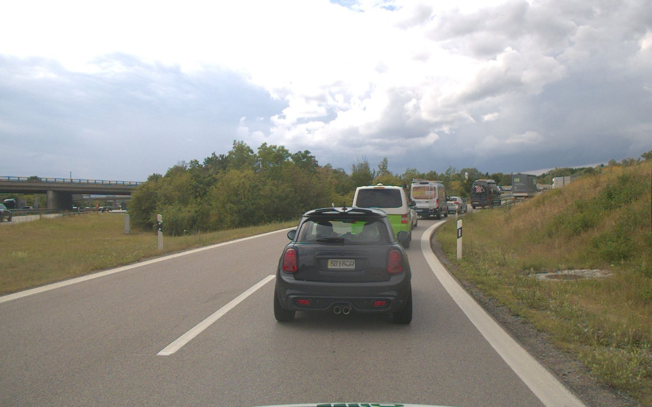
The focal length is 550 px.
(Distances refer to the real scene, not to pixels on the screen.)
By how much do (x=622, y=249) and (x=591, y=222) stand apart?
528 cm

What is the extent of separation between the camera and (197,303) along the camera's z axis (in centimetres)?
825

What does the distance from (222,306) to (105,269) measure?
5314 millimetres

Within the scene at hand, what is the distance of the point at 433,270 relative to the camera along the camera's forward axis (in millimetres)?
12108

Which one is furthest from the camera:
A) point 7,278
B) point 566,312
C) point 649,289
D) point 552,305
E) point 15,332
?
point 7,278

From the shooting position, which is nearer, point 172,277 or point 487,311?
point 487,311

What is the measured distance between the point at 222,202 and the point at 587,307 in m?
36.3

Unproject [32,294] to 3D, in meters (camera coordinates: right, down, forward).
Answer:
(-4.84, 1.45, 8.87)

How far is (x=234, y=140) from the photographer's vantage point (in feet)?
186

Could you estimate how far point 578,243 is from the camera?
15.4 meters

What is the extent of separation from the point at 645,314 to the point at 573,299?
104 centimetres

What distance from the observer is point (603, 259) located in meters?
12.6

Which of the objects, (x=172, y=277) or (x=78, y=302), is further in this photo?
(x=172, y=277)

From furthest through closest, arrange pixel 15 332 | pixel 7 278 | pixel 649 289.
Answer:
pixel 7 278 > pixel 649 289 > pixel 15 332

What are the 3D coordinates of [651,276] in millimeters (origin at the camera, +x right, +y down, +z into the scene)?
(5466, 1248, 9372)

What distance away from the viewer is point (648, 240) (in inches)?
417

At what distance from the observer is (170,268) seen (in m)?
12.3

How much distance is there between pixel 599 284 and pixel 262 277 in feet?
20.7

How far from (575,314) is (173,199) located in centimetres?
4036

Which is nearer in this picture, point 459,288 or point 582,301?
point 582,301

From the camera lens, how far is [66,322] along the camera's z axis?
688 cm

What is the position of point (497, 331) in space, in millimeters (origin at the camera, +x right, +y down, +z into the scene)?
(1991, 1493, 6549)

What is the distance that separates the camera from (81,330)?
647cm
